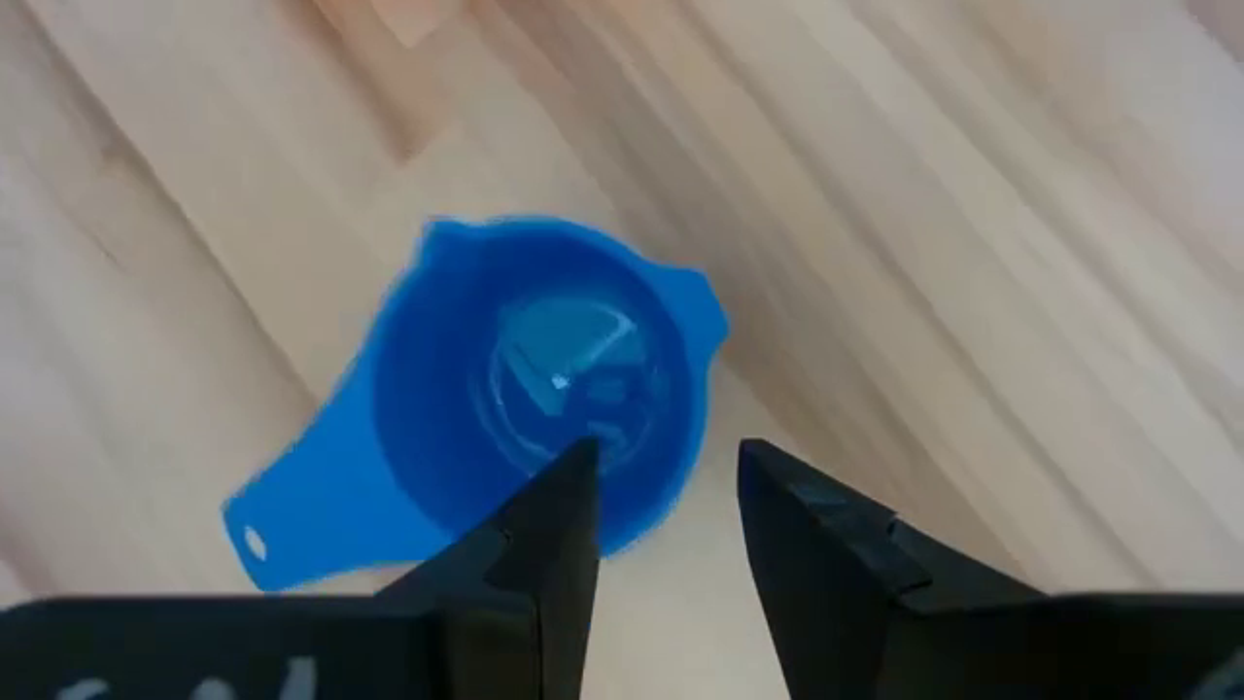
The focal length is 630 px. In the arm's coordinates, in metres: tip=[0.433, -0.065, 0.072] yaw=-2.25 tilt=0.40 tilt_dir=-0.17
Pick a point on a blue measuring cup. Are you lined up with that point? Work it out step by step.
Blue measuring cup: at (525, 407)
Going straight down, the gripper lands at: (694, 434)
Gap right in the picture ~ -0.052 m
Gap up in the picture ~ 0.002 m
Picture right, in the arm's axes = (cos(yaw), sin(yaw)) = (cos(-2.25), sin(-2.25)) = (-0.628, -0.778)
Picture up, in the arm's axes = (-sin(yaw), cos(yaw)) = (0.778, -0.628)
Move = gap right * picture right + gap up * picture up = -0.052 * (-0.628, -0.778) + 0.002 * (0.778, -0.628) = (0.034, 0.039) m
Goal = tip + move = (0.433, -0.065) + (0.034, 0.039) = (0.467, -0.026) m
Distance to move = sqrt(0.034**2 + 0.039**2) = 0.052 m
Lined up (within 0.02 m)? 0.052 >= 0.02, so no
